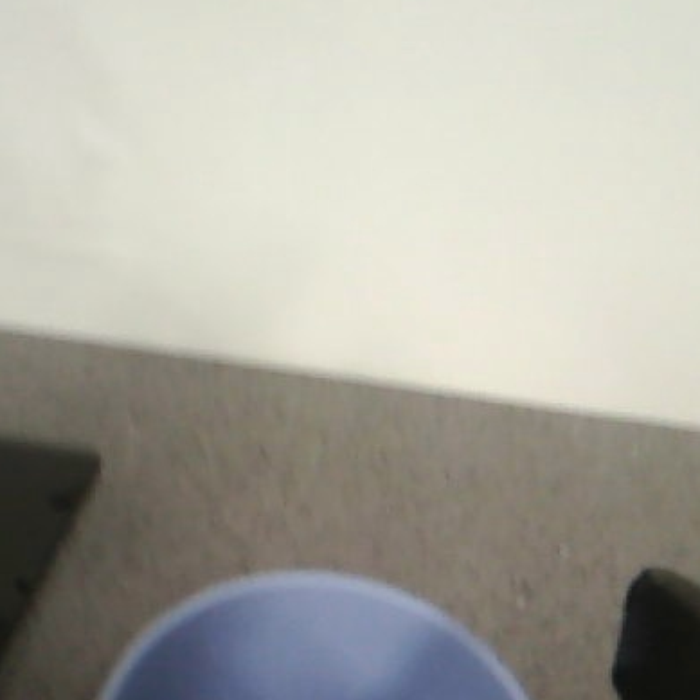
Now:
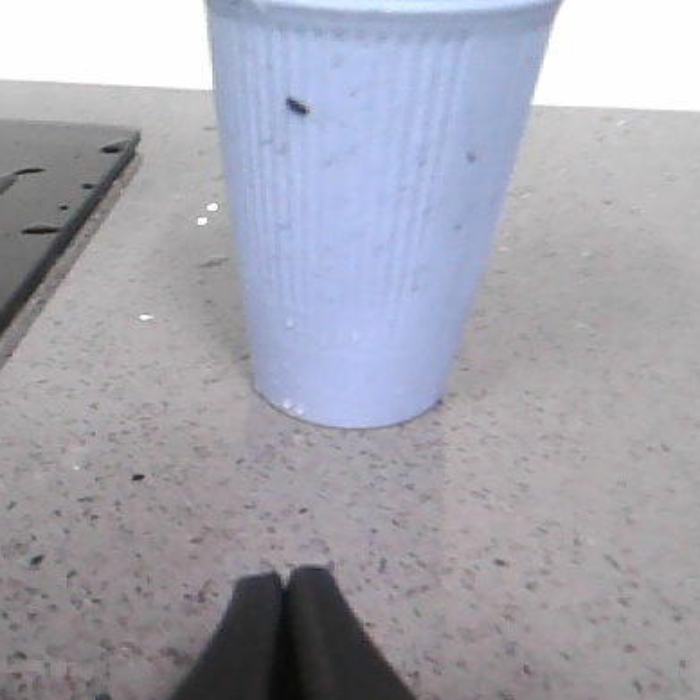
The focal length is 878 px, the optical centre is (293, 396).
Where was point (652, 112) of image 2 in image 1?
[679, 430]
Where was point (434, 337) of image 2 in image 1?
out of view
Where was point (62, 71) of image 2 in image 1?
[42, 320]
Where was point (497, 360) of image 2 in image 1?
out of view
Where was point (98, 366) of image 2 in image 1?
out of view
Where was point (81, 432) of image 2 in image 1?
out of view
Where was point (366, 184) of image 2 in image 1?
out of view
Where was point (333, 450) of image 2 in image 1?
out of view
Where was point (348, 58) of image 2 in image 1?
out of view
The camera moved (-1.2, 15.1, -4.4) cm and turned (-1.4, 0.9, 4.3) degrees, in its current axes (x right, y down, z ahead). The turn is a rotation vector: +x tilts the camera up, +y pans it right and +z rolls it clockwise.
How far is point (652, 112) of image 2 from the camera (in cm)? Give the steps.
Match in image 1: (679, 430)
Lens distortion: small
Corrected for the turn = (679, 430) rotated by (1.4, -0.9, -4.3) degrees = (663, 380)
Parallax in y = 380 - 112 = 268 px
Pixels from centre = 380 - 396 = -16 px
Depth = (focal length * move down - pixels from centre * move ahead) / parallax = (878 * 15.1 - (-16) * (-4.4)) / 268 = (13257.8 - 70.4) / 268 = 13187.4 / 268 = 49.2 cm
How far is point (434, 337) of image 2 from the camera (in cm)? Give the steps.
Match in image 1: out of view, so can't triangulate
Depth ≈ 21.1 cm
